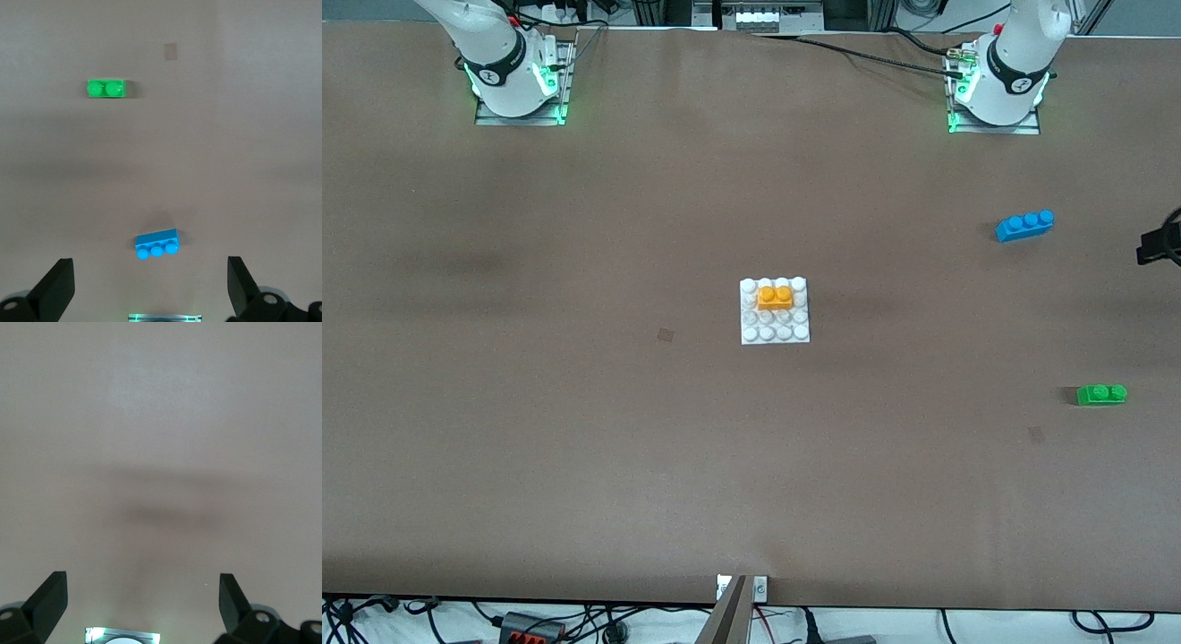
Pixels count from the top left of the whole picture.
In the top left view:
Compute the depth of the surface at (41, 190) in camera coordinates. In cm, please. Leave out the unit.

58.1

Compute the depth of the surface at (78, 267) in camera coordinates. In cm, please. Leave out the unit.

64.6

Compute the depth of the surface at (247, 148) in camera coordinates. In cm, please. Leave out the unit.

54.1

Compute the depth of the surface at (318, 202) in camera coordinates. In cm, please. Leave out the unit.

57.5

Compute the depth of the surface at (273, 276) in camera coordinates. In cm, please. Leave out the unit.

64.1

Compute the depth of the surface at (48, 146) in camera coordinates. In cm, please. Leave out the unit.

55.0

